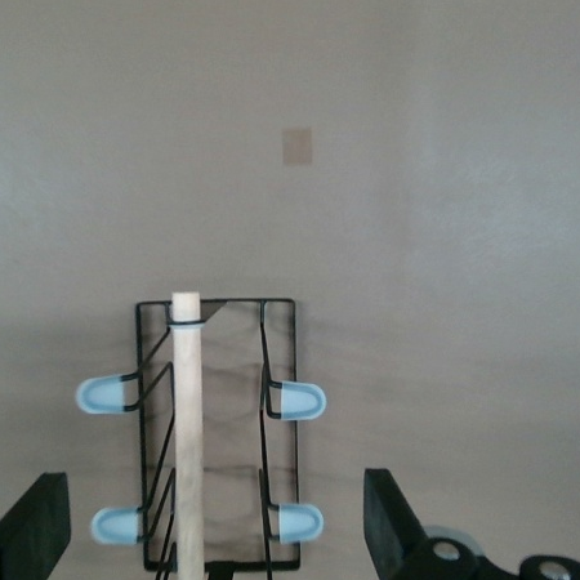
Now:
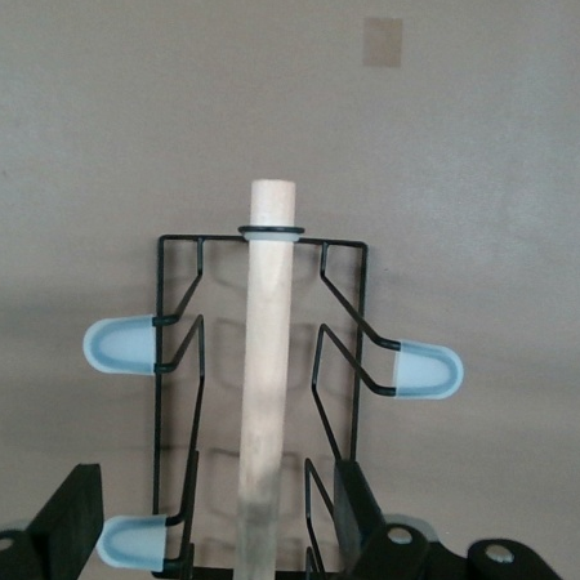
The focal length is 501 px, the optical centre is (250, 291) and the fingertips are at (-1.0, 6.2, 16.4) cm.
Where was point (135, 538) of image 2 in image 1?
[119, 522]
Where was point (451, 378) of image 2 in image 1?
[318, 404]
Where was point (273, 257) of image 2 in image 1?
[187, 339]
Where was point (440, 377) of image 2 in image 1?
[310, 404]
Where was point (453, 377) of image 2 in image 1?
[319, 403]
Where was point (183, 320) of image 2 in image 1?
[155, 366]
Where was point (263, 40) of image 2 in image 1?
[207, 150]
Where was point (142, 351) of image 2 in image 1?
[115, 396]
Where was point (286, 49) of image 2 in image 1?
[225, 155]
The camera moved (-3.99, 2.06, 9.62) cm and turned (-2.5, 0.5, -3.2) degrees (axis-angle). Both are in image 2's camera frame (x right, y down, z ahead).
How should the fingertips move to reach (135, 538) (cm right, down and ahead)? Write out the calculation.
Match in image 1: (119, 522)
Lens distortion: small
Corrected for the turn = (119, 522) rotated by (2.5, -0.5, 3.2) degrees = (105, 489)
Disparity in y = 489 − 538 = -49 px
Pixels from centre = 489 − 291 = 198 px
Depth = (focal length × move down − pixels from centre × move ahead) / disparity = (501 × 2.06 − 198 × 9.62) / (-49) = (1032.06 − 1904.76) / (-49) = -872.7 / (-49) = 17.8 cm
Right of the camera = (x − centre x) × depth / focal length = (135 − 250) × 17.8 / 501 = -4.1 cm
Down from the camera = (y − centre y) × depth / focal length = (538 − 291) × 17.8 / 501 = 8.8 cm
Offset = (right, down, depth) − fingertips = (-4.1, 8.8, 17.8) − (-1.0, 6.2, 16.4) = (-3.1, 2.6, 1.4) cm
If I closed now, would that point be between the fingertips? no
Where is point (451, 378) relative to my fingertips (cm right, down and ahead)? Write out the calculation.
Match in image 1: (318, 404)
Lens distortion: small
Corrected for the turn = (318, 404) rotated by (2.5, -0.5, 3.2) degrees = (307, 385)
Disparity in x = 307 − 451 = -144 px
Pixels from centre = 307 − 250 = 57 px
Depth = (focal length × move right − pixels from centre × move ahead) / disparity = (501 × (-3.99) − 57 × 9.62) / (-144) = (-1998.99 − 548.34) / (-144) = -2547.33 / (-144) = 17.7 cm
Right of the camera = (x − centre x) × depth / focal length = (451 − 250) × 17.7 / 501 = 7.1 cm
Down from the camera = (y − centre y) × depth / focal length = (378 − 291) × 17.7 / 501 = 3.1 cm
Offset = (right, down, depth) − fingertips = (7.1, 3.1, 17.7) − (-1.0, 6.2, 16.4) = (8.1, -3.1, 1.3) cm
If I closed now, would that point be between the fingertips? no
